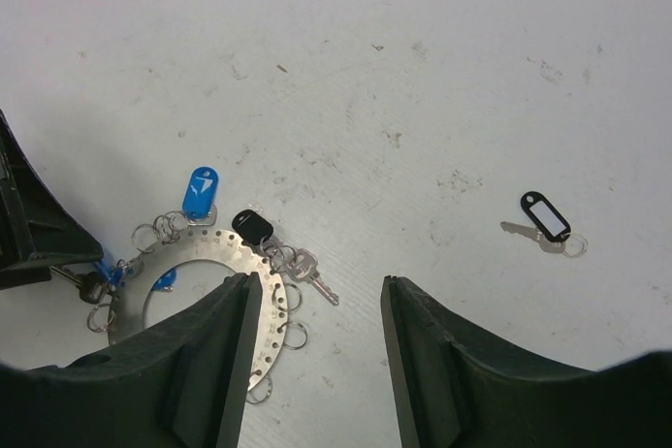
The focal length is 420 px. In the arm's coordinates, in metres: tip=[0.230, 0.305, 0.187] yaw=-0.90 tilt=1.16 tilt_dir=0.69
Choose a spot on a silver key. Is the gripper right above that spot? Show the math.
Silver key: pixel (555, 247)
Where the gripper would land: (332, 322)
Gap right in the image ≈ 0.179 m
Gap up in the image ≈ 0.058 m
Image right, in the arm's axes = (cos(yaw), sin(yaw)) = (cos(-0.90), sin(-0.90)) = (0.622, -0.783)
Image up, in the arm's axes = (-sin(yaw), cos(yaw)) = (0.783, 0.622)
Move = gap right × image right + gap up × image up = 0.179 × (0.622, -0.783) + 0.058 × (0.783, 0.622) = (0.157, -0.104) m
New position = tip + move = (0.230, 0.305) + (0.157, -0.104) = (0.387, 0.201) m
Length of the move = √(0.157² + (-0.104)²) = 0.188 m
Lined up (within 0.02 m)? 0.188 ≥ 0.02, so no
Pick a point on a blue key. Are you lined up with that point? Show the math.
Blue key: pixel (201, 192)
Where the gripper would land: (332, 322)
Gap right in the image ≈ -0.110 m
Gap up in the image ≈ 0.108 m
Image right, in the arm's axes = (cos(yaw), sin(yaw)) = (cos(-0.90), sin(-0.90)) = (0.622, -0.783)
Image up, in the arm's axes = (-sin(yaw), cos(yaw)) = (0.783, 0.622)
Move = gap right × image right + gap up × image up = -0.110 × (0.622, -0.783) + 0.108 × (0.783, 0.622) = (0.016, 0.153) m
New position = tip + move = (0.230, 0.305) + (0.016, 0.153) = (0.246, 0.458) m
Length of the move = √(0.016² + 0.153²) = 0.154 m
Lined up (within 0.02 m)? 0.154 ≥ 0.02, so no
